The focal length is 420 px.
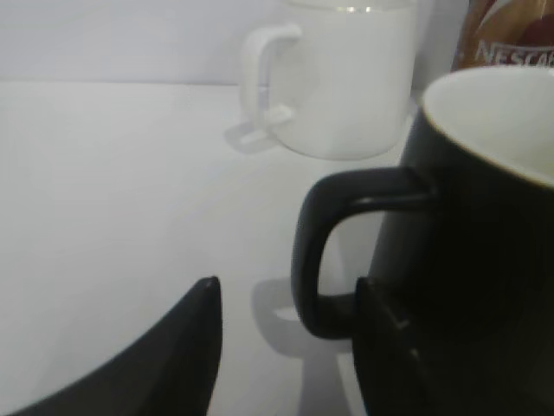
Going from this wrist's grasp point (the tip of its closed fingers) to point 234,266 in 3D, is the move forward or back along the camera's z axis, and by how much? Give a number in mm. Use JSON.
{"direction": "forward", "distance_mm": 61}

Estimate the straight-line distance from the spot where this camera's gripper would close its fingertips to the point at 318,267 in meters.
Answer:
0.019

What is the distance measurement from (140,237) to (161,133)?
0.108 meters

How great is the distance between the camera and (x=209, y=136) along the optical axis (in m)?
0.283

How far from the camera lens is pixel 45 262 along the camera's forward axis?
0.182 meters

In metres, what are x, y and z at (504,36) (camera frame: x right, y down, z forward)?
(0.126, -0.087, 0.239)

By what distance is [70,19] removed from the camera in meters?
0.340

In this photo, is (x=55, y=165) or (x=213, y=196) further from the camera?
(x=55, y=165)

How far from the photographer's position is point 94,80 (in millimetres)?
367

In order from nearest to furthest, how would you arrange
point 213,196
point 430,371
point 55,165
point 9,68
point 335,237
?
point 430,371
point 335,237
point 213,196
point 55,165
point 9,68

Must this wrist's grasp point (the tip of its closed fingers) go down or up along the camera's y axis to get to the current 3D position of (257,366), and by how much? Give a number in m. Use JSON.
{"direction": "down", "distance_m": 0.022}

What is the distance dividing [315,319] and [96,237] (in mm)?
120

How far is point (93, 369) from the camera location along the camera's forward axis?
0.140 metres

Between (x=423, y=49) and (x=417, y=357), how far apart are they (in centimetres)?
32.3

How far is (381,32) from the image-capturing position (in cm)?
22.4

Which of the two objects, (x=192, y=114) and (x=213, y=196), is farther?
(x=192, y=114)

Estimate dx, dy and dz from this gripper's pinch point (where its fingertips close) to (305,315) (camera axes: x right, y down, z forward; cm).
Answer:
(0.5, -0.1, 0.0)

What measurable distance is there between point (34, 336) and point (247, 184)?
4.79 inches

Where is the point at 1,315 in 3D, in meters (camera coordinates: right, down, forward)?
(-0.102, 0.045, 0.158)

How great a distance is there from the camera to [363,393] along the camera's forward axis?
0.350 feet

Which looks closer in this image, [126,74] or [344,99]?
[344,99]

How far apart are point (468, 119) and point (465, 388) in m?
0.097

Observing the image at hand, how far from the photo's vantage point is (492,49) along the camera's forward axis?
24.5 cm

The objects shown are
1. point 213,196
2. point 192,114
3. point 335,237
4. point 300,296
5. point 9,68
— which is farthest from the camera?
point 9,68

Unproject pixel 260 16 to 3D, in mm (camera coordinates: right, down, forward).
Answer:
(-13, -139, 338)

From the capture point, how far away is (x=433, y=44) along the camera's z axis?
347mm

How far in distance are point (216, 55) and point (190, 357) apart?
12.14 inches
